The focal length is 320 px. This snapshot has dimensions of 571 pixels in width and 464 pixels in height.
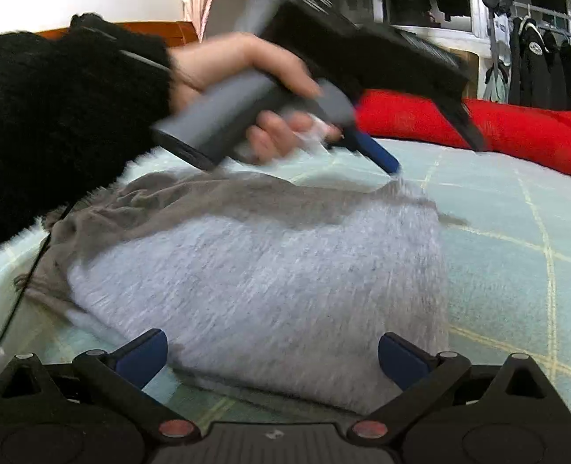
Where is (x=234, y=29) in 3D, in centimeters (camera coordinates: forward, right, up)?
(214.7, -36.7, 152.8)

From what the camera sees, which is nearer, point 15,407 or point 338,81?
point 15,407

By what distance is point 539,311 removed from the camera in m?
0.192

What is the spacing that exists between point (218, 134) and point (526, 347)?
0.797ft

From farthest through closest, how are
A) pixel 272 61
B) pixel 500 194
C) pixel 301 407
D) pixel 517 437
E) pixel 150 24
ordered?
pixel 150 24 > pixel 500 194 > pixel 272 61 > pixel 301 407 > pixel 517 437

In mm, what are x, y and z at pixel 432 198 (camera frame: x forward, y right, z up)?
(407, 193, 46)

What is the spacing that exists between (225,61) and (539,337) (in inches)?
11.11

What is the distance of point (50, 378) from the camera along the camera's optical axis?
6.6 cm

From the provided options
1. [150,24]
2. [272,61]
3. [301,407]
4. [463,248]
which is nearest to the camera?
[301,407]

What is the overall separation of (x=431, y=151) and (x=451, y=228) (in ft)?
1.339

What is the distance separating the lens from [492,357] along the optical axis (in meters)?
0.167

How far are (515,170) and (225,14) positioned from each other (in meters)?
2.265

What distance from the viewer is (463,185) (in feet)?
1.524

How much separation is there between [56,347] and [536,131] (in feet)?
3.158

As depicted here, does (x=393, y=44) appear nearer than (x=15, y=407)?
No

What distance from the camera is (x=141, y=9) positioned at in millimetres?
1402

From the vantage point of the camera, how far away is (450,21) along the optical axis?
198.6 centimetres

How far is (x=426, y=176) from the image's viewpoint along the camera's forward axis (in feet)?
1.655

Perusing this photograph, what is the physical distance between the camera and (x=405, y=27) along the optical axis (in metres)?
2.163

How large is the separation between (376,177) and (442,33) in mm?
2399

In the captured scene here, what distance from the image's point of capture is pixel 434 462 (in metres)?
0.047

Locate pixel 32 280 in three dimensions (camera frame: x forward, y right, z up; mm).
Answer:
(253, -246, -42)

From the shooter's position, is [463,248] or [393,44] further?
[463,248]
